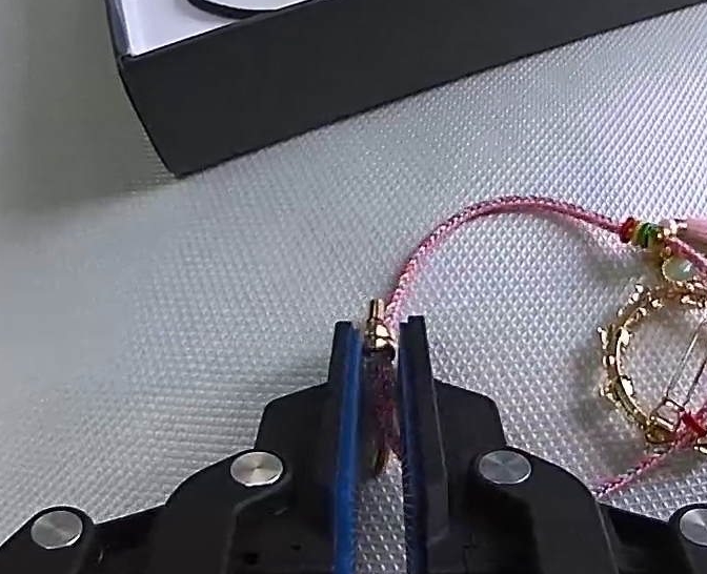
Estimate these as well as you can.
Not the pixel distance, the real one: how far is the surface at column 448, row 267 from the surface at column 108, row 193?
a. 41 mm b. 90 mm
b

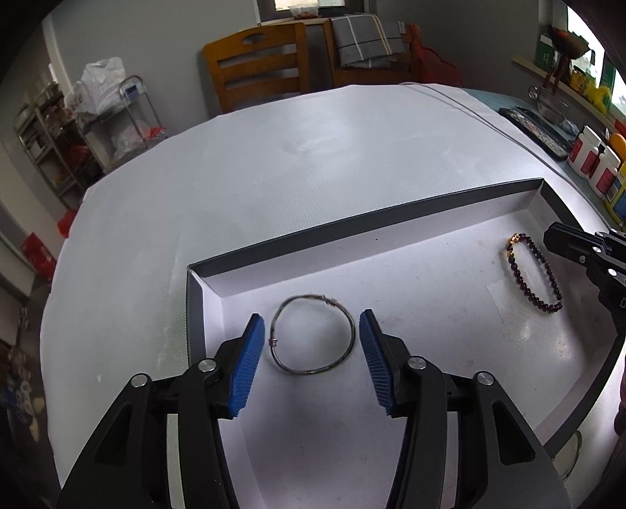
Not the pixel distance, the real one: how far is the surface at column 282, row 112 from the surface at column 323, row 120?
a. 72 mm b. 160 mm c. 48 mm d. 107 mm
a

